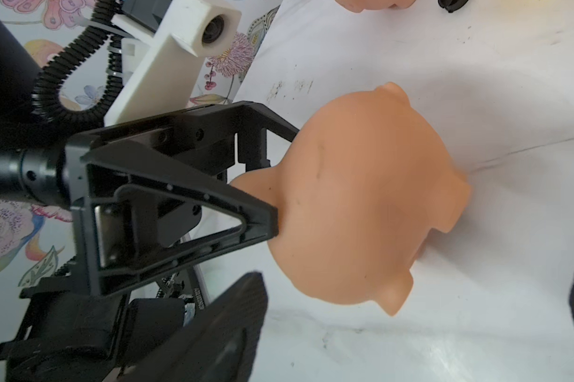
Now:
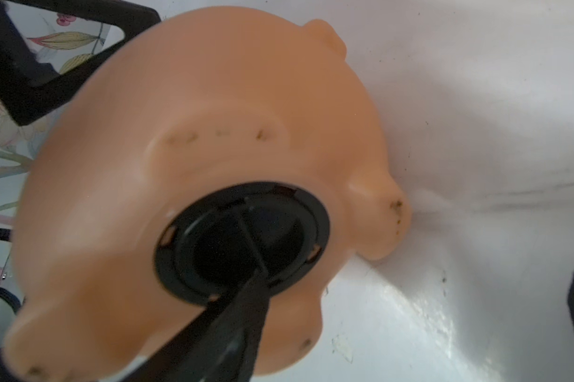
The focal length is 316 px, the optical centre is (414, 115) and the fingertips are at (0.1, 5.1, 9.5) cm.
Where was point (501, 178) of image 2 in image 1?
[482, 152]
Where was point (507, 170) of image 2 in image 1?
[485, 148]
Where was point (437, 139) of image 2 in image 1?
[450, 137]
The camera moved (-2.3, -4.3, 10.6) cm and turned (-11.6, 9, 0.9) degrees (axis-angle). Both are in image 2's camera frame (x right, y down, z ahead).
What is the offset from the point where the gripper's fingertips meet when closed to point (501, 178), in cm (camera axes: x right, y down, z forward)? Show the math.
Same point in image 1: (482, 152)
Lens distortion: small
Without the rotation = (482, 152) rotated by (11.6, -9, -0.9) degrees = (431, 87)
Parallax in y = 87 - 178 = -91 px
Pixels from centre = 87 - 115 = -28 px
Depth = (focal length · move down - pixels from centre · move ahead) / parallax = (316 · (-4.3) - (-28) · 10.6) / (-91) = (-1358.8 - (-296.8)) / (-91) = -1062 / (-91) = 11.7 cm
Right of the camera = (x - centre x) · depth / focal length = (501 - 414) · 11.7 / 316 = 3.2 cm
Down from the camera = (y - centre y) · depth / focal length = (178 - 115) · 11.7 / 316 = 2.3 cm
Offset = (right, down, depth) - fingertips = (3.2, 2.3, 11.7) - (0.1, 5.1, 9.5) = (3.1, -2.8, 2.2) cm
Between the fingers? no
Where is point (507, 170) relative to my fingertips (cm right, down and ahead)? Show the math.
Same point in image 1: (485, 148)
Lens distortion: small
Without the rotation = (485, 148) rotated by (11.6, -9, -0.9) degrees = (434, 83)
Parallax in y = 83 - 170 = -87 px
Pixels from centre = 83 - 115 = -32 px
Depth = (focal length · move down - pixels from centre · move ahead) / parallax = (316 · (-4.3) - (-32) · 10.6) / (-87) = (-1358.8 - (-339.2)) / (-87) = -1019.6 / (-87) = 11.7 cm
Right of the camera = (x - centre x) · depth / focal length = (507 - 414) · 11.7 / 316 = 3.4 cm
Down from the camera = (y - centre y) · depth / focal length = (170 - 115) · 11.7 / 316 = 2.0 cm
Offset = (right, down, depth) - fingertips = (3.4, 2.0, 11.7) - (0.1, 5.1, 9.5) = (3.3, -3.1, 2.2) cm
Between the fingers? no
